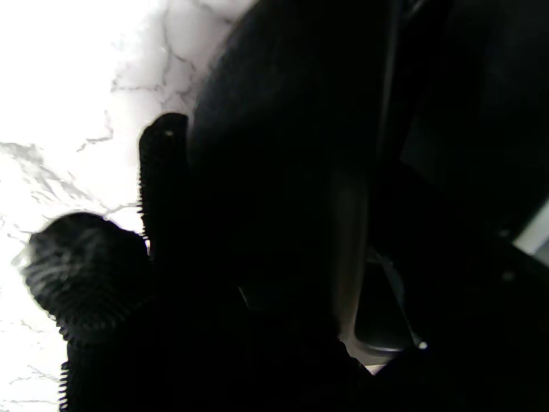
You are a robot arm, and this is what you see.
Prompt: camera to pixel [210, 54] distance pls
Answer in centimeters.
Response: 10.0 centimeters

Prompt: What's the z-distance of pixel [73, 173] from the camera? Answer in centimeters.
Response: 12.3 centimeters

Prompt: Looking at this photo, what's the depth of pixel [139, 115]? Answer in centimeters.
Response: 11.1 centimeters

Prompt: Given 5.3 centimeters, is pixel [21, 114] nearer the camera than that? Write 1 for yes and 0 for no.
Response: 0

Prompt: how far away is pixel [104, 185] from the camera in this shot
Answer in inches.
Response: 5.1 inches

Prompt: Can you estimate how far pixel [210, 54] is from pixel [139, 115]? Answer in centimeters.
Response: 3.4 centimeters

